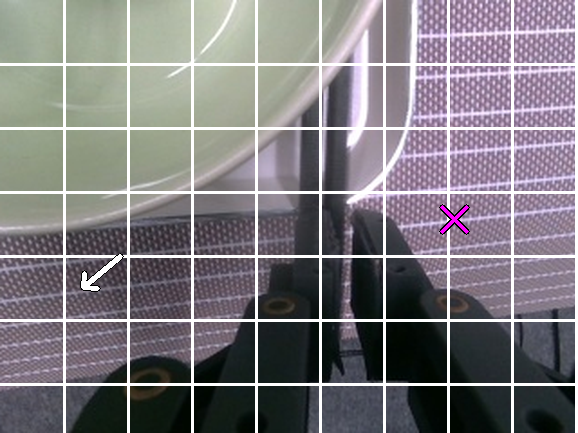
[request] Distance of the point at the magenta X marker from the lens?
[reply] About 14.4cm
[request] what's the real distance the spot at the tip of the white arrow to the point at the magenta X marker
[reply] About 13.4cm
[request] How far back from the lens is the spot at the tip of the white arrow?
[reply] About 13.7cm
